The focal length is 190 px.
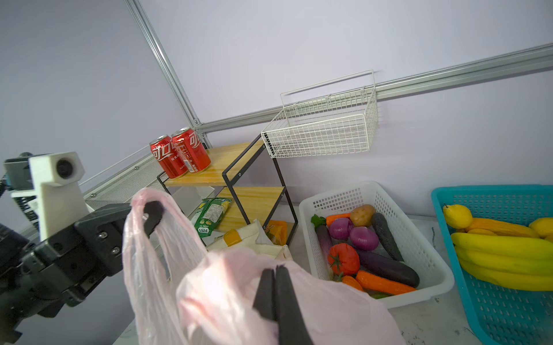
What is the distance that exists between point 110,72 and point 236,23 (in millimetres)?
460

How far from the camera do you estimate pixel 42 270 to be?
0.175 m

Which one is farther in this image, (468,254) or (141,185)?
(141,185)

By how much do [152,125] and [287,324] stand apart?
2.842ft

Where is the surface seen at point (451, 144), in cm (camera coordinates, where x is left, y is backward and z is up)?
(-44.3, -48.1, 5.3)

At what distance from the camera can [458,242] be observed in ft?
1.405

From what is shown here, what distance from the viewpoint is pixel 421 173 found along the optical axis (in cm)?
55.1

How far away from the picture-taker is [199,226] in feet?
1.942

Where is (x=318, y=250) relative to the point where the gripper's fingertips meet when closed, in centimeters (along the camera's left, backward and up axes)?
(-13.6, -47.8, -18.0)

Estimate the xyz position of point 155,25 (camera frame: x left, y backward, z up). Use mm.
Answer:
(435, -717, 492)

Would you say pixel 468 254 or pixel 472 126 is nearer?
pixel 468 254

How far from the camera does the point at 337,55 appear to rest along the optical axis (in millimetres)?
488

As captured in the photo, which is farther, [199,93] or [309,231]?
[199,93]

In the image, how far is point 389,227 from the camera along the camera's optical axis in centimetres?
55.1

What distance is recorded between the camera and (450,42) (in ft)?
1.257

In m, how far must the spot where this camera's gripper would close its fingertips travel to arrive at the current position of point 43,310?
0.299

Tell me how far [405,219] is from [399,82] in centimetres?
31.2

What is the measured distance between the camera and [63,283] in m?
0.182

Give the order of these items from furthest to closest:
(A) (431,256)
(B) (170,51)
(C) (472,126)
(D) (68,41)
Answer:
1. (B) (170,51)
2. (D) (68,41)
3. (C) (472,126)
4. (A) (431,256)

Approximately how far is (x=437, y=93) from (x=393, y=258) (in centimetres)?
38.8

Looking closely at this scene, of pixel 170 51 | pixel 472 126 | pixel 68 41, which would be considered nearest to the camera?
pixel 472 126

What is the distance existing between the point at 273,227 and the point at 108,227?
19.35 inches

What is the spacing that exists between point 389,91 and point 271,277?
518 millimetres

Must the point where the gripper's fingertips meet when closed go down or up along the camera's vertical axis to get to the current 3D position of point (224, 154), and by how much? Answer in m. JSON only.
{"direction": "up", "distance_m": 0.086}

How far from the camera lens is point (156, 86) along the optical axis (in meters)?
0.774

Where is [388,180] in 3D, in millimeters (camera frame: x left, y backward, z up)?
(-364, -608, -40)

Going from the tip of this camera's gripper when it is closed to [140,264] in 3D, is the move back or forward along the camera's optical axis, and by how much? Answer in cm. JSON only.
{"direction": "forward", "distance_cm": 7.2}
